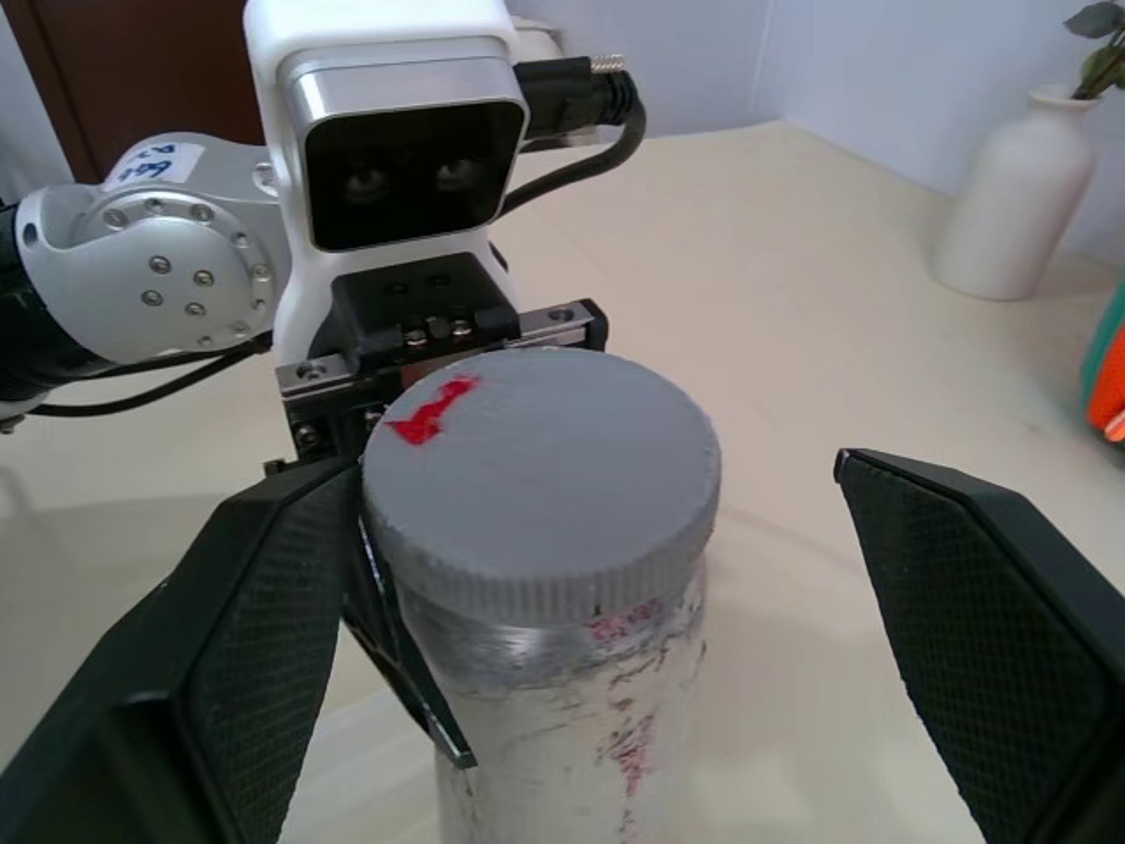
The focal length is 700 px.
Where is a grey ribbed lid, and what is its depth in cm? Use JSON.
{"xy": [559, 500], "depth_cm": 8.8}
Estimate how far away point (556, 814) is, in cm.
11.2
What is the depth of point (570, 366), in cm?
11.1
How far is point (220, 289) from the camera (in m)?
0.221
